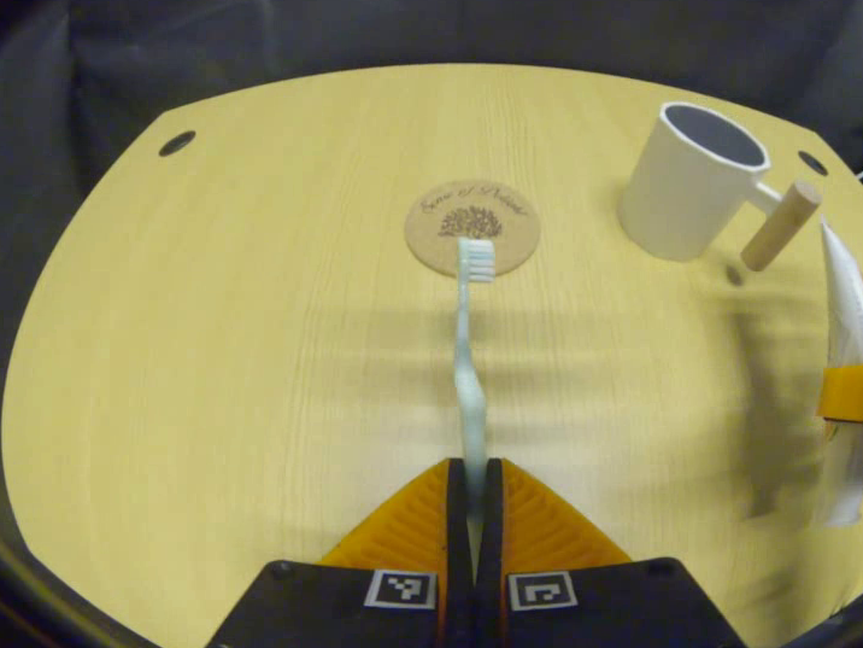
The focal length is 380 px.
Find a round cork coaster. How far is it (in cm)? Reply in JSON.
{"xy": [473, 226], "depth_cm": 24.6}
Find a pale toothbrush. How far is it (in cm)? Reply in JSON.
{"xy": [471, 414], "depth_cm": 13.3}
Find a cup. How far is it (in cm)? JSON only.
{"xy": [687, 182], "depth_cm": 18.9}
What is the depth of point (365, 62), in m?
0.449
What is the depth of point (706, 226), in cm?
20.9
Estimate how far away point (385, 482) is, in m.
0.165
